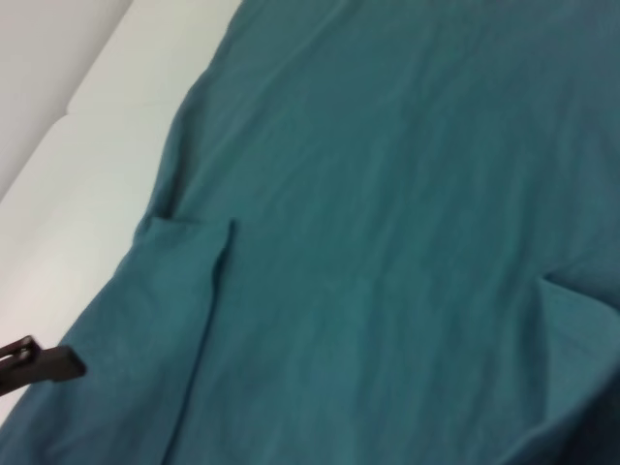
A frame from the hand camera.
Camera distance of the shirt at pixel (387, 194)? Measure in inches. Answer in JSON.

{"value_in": 14.1}

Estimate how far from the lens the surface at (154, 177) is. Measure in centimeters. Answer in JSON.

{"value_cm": 53.6}

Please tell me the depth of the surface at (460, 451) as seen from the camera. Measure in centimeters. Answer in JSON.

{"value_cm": 25.3}

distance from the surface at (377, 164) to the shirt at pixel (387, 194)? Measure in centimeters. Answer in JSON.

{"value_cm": 2.9}

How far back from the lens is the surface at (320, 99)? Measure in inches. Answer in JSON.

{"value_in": 17.7}

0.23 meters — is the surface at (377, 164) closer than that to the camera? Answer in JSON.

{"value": false}

